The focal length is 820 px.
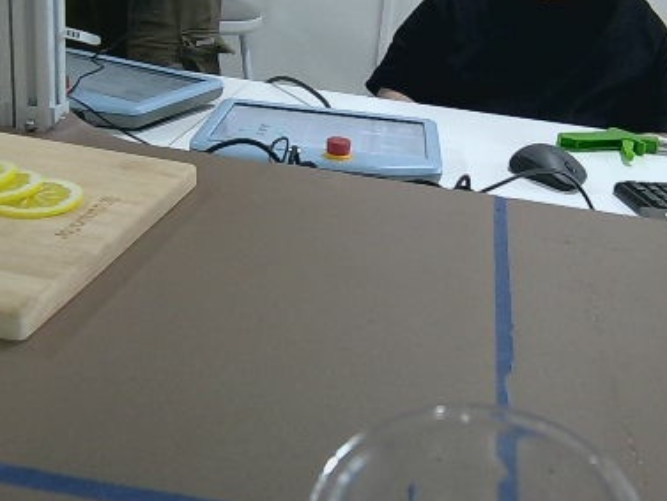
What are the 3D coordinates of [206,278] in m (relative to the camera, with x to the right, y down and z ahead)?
(-0.075, 0.016, 0.494)

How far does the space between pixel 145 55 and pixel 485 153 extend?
2.766ft

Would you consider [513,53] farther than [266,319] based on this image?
Yes

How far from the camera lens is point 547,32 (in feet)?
4.827

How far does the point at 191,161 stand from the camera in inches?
26.33

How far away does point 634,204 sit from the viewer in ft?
3.171

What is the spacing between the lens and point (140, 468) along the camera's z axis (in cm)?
34.3

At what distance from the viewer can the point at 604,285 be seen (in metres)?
0.533

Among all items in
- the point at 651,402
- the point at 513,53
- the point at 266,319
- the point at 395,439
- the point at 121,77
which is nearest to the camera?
the point at 395,439

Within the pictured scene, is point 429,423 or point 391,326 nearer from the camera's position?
point 429,423

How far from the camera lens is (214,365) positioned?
41.2 centimetres

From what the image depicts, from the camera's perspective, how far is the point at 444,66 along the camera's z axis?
4.990ft

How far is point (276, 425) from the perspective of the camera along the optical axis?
374 mm

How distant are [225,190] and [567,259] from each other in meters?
0.257

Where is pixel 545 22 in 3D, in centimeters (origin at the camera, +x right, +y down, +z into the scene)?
(39.5, -42.5, 147.5)

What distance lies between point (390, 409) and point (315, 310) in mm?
97

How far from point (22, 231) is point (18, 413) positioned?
0.491ft

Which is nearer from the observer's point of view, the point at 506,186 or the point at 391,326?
the point at 391,326

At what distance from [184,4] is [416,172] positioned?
0.921 meters

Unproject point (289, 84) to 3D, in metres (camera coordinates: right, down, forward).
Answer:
(-0.075, -0.283, 1.385)

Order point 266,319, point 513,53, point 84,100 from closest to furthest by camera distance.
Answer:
point 266,319
point 84,100
point 513,53

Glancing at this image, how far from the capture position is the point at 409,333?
457mm

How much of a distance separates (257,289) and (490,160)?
0.670 meters
